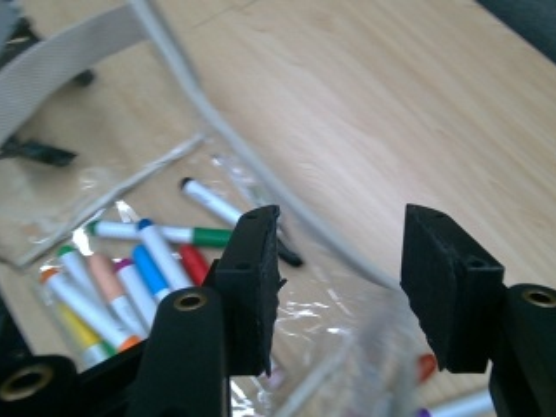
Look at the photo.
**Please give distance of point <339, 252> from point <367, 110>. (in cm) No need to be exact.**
roughly 16cm

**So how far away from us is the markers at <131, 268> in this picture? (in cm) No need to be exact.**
roughly 32cm

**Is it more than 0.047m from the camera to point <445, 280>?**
yes

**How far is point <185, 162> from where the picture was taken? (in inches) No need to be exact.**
roughly 15in

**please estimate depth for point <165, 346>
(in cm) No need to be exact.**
roughly 6cm

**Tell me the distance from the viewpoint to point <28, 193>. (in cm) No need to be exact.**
roughly 36cm

